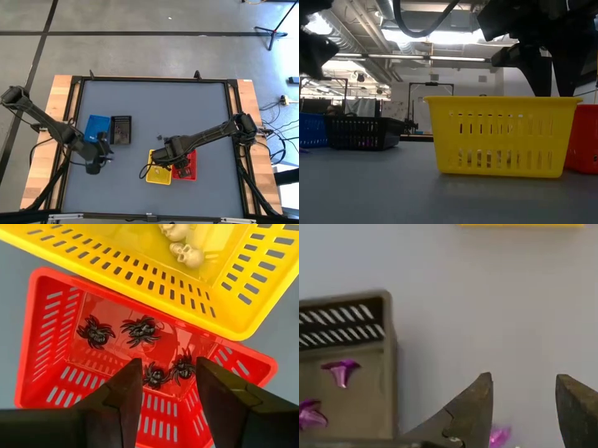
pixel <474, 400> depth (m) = 0.08
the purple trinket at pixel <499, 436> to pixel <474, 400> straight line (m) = 0.12
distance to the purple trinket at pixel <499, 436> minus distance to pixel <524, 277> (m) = -0.05
